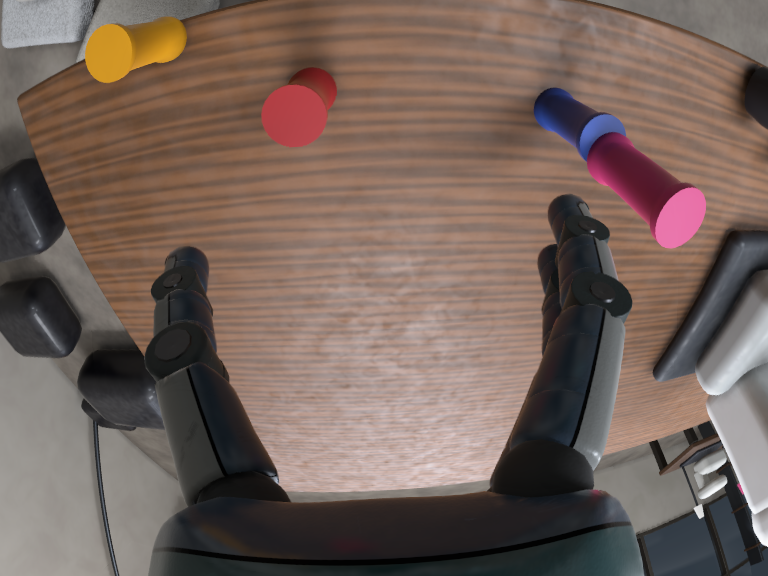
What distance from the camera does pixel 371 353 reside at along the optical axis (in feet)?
2.42

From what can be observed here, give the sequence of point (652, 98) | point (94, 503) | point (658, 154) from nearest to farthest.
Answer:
1. point (652, 98)
2. point (658, 154)
3. point (94, 503)

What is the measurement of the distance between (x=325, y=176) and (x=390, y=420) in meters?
0.66

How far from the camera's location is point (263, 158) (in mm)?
466

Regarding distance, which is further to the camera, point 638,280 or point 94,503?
point 94,503

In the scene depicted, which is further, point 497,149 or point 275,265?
point 275,265

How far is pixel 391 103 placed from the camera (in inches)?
16.84

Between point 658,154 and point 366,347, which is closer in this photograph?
point 658,154

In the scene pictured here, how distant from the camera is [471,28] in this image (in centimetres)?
36.4

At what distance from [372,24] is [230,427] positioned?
17.59 inches

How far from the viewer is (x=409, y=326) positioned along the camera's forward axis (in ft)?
2.27

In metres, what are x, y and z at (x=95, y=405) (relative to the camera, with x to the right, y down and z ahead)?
(-1.724, 0.702, 1.692)

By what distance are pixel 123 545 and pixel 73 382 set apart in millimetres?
1585

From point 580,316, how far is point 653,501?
5.37 metres

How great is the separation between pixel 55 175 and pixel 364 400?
2.608ft

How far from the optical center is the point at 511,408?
92.2 cm

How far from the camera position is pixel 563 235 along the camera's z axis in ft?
0.31

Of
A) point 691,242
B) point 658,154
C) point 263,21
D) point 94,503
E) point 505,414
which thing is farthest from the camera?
point 94,503

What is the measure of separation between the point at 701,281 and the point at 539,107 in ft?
2.07

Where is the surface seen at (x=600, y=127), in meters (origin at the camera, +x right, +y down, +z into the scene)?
(0.227, -0.168, 0.321)

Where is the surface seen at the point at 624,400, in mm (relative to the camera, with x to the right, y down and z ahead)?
(759, 355, 975)

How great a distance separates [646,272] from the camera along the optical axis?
62.8cm

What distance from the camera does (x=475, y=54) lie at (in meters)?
0.39
